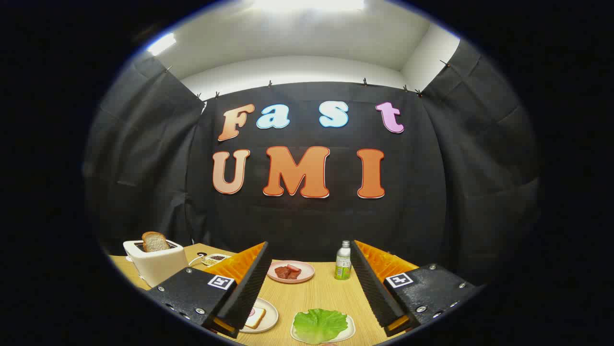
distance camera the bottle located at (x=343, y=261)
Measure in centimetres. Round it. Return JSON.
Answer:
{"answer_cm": 47}
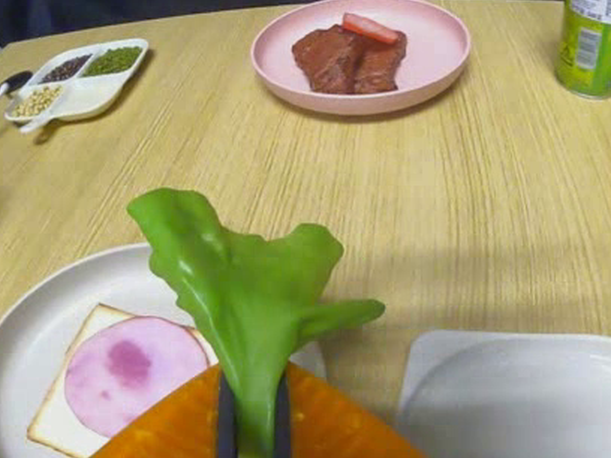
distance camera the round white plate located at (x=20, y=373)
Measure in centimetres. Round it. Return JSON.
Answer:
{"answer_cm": 24}
